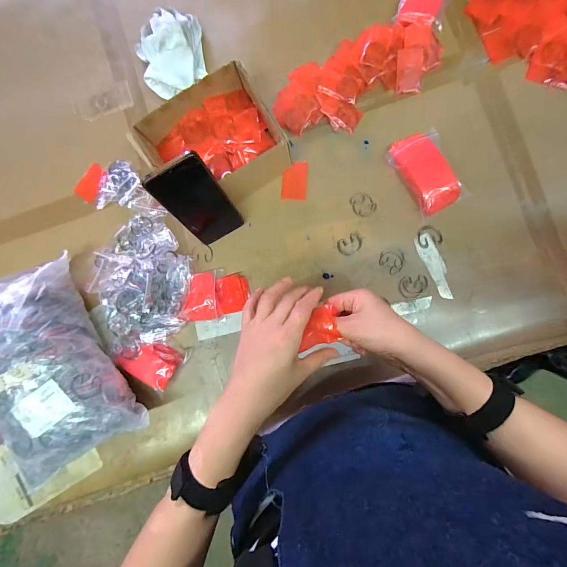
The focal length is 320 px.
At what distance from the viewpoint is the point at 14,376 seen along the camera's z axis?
1.395 ft

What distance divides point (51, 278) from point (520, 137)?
2.492 ft

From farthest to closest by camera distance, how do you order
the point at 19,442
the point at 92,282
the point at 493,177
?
the point at 92,282
the point at 493,177
the point at 19,442

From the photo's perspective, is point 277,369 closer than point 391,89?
Yes

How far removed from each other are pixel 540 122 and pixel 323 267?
1.341 ft

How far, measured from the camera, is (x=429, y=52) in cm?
49.6

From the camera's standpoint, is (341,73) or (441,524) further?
(341,73)

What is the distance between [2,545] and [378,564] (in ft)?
6.629

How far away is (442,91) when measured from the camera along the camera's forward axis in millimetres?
502

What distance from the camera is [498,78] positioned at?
1.633 feet

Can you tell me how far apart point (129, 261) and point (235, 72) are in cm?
33.2

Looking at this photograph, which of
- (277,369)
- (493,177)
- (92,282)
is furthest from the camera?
(92,282)

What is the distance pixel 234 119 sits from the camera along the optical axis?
482 mm

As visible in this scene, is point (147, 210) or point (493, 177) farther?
point (147, 210)

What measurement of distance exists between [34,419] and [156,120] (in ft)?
1.477

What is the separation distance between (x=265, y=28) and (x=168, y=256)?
0.423 m

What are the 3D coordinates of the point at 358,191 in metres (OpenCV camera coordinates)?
(0.122, -0.150, 0.510)

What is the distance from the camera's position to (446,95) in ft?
1.647

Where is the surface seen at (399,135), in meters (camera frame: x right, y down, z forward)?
(0.190, -0.240, 0.507)

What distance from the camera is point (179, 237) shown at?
0.540 metres

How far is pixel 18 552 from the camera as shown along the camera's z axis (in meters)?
1.362

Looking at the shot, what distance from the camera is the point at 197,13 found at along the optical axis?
553 mm

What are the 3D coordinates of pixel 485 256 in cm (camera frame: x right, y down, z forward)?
(31.7, -4.2, 48.7)
